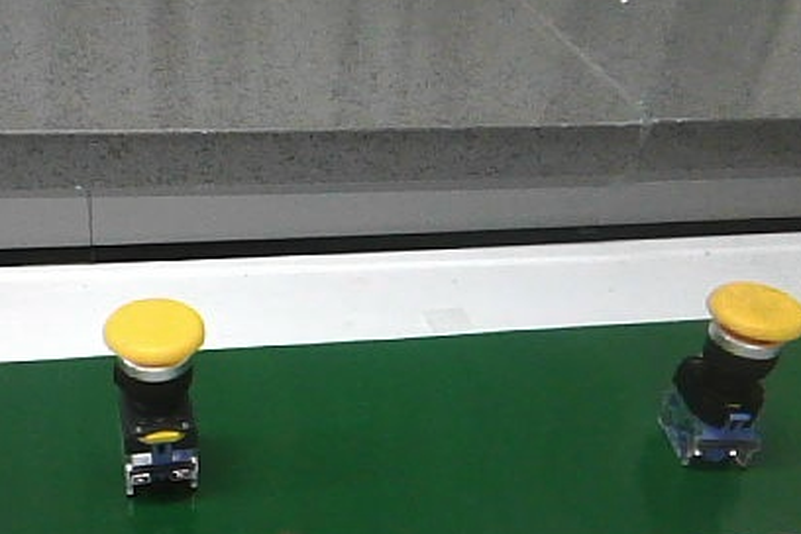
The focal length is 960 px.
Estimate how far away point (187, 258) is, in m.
0.673
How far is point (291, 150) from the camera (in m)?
0.620
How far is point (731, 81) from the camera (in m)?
0.702
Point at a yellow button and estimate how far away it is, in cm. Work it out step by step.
Pixel: (152, 334)
Edge pixels: (105, 332), (203, 332)
Apparent size = 203 − 105 = 98 px
Physical size ≈ 3.6 cm
Depth = focal length × physical size ÷ apparent size = 960 × 3.6 ÷ 98 = 35.3 cm
